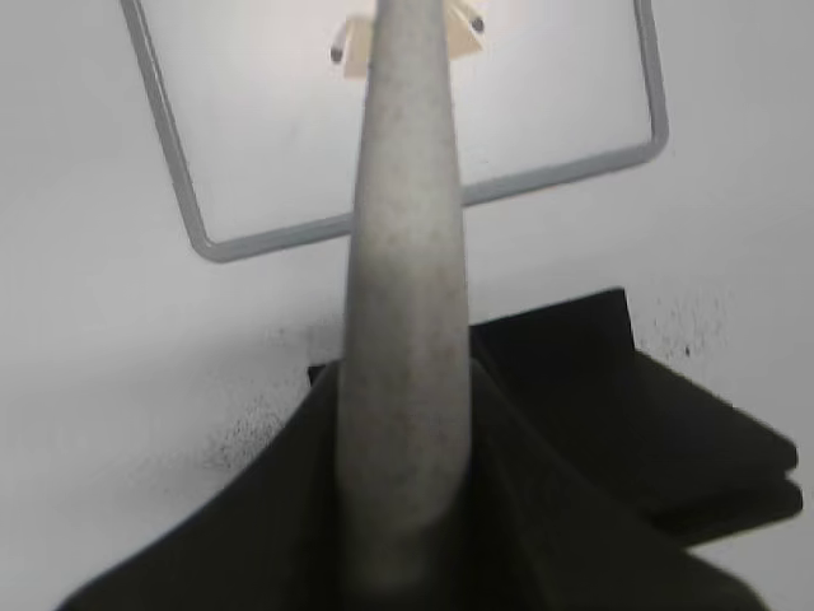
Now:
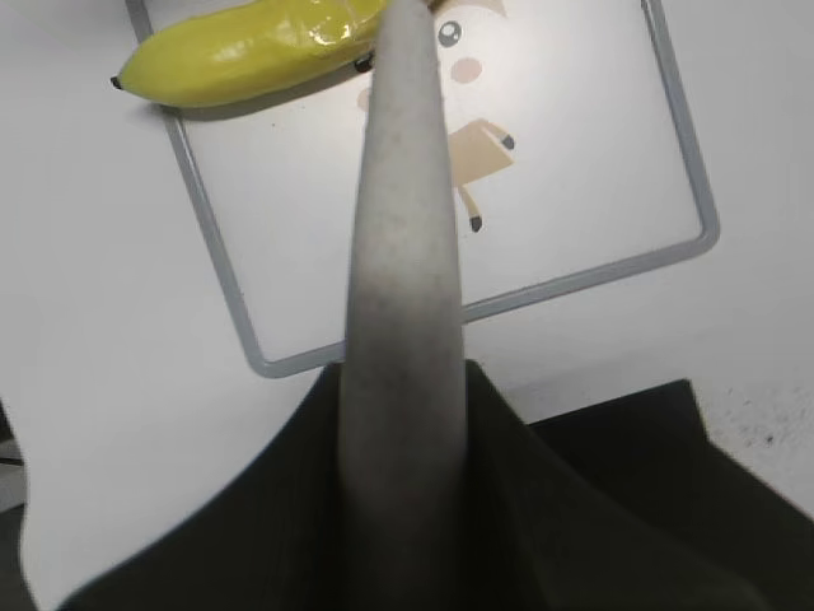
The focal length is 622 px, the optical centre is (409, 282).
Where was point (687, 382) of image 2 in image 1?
[622, 291]
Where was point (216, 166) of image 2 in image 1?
[164, 14]
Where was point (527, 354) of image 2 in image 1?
[474, 252]
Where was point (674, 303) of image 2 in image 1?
[618, 212]
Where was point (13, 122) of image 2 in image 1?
out of view
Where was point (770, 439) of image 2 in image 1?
[687, 352]
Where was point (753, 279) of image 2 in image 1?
[691, 195]
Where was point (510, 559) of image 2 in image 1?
on the gripper
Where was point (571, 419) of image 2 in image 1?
[510, 318]
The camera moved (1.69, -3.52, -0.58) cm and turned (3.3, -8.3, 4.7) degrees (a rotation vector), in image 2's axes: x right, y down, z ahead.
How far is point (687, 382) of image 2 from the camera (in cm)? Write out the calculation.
Match in image 1: (622, 291)
Lens distortion: small
Without the rotation = (622, 291) rotated by (-3.3, 8.3, -4.7) degrees = (731, 306)
Shift in y = 306 - 382 = -76 px
Pixels from centre = 306 - 282 = 24 px
Depth = (focal length * move down - pixels from centre * move ahead) / shift = (622 * (-3.52) - 24 * (-0.58)) / (-76) = (-2189.44 - (-13.92)) / (-76) = -2175.52 / (-76) = 28.6 cm
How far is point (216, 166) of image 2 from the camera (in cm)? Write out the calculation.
Match in image 1: (164, 14)
Lens distortion: small
Without the rotation = (164, 14) rotated by (-3.3, 8.3, -4.7) degrees = (249, 82)
Shift in y = 82 - 166 = -84 px
Pixels from centre = 82 - 282 = -200 px
Depth = (focal length * move down - pixels from centre * move ahead) / shift = (622 * (-3.52) - (-200) * (-0.58)) / (-84) = (-2189.44 - 116) / (-84) = -2305.44 / (-84) = 27.4 cm
